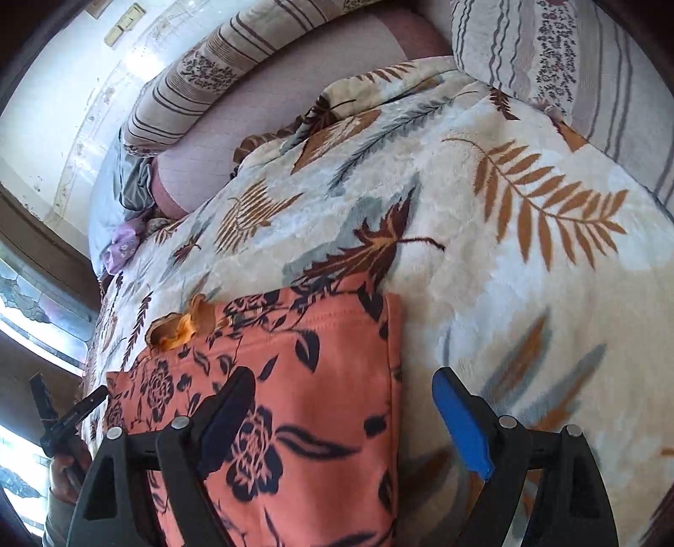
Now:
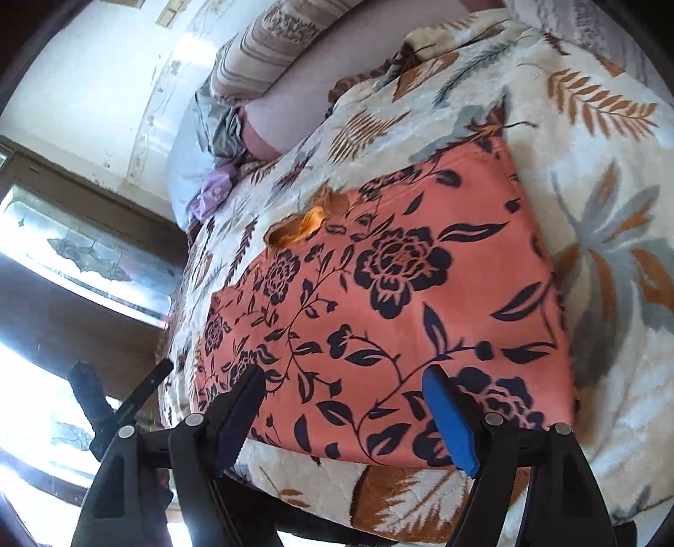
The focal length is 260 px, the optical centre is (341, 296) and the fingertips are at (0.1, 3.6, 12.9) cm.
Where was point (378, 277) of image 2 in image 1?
[237, 457]
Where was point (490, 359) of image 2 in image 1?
out of view
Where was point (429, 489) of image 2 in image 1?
out of view
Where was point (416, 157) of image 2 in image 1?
[291, 268]
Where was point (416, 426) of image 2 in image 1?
out of view
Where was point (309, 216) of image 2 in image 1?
[183, 323]
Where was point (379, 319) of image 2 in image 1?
[231, 496]
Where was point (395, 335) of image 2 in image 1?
[243, 517]
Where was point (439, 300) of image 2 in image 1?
[274, 510]
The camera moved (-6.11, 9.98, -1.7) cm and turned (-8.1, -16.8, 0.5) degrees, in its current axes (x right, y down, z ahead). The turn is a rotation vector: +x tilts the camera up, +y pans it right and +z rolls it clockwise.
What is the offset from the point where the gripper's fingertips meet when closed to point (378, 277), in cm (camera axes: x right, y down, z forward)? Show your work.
In image 1: (237, 457)
Lens distortion: too large to triangulate
Depth by eye ≈ 19.2 cm
Right of the camera = (x - centre x) · depth / focal length = (378 - 341) · 19.2 / 260 = 2.7 cm
Down from the camera = (y - centre y) · depth / focal length = (277 - 296) · 19.2 / 260 = -1.4 cm
Offset = (right, down, depth) - fingertips = (2.7, -1.4, 19.2) - (0.1, 3.6, 12.9) = (2.6, -5.0, 6.3) cm
Between the fingers? no
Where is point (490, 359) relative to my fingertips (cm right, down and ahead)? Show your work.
In image 1: out of view, so can't triangulate
Depth by eye ≈ 11.6 cm
Right of the camera ≈ 7.7 cm
Down from the camera ≈ 3.3 cm
Offset = (right, down, depth) - fingertips = (7.7, 3.3, 11.6) - (0.1, 3.6, 12.9) = (7.6, -0.3, -1.3) cm
Between the fingers? no
